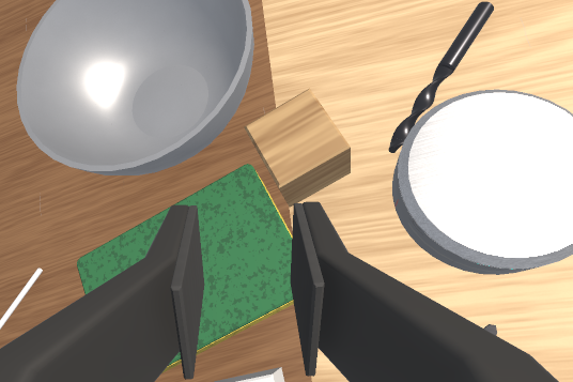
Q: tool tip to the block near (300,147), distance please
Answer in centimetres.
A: 11.2
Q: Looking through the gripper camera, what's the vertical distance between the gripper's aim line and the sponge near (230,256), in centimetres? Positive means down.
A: +6.9
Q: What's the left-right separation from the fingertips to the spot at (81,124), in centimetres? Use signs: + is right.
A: -10.5
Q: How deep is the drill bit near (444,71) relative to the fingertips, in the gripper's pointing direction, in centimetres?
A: 15.2
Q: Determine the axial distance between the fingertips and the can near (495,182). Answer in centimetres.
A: 7.7
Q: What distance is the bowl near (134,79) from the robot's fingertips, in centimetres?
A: 22.3
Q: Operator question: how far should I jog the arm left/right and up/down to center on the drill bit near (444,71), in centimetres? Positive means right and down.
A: (+11.5, -0.9)
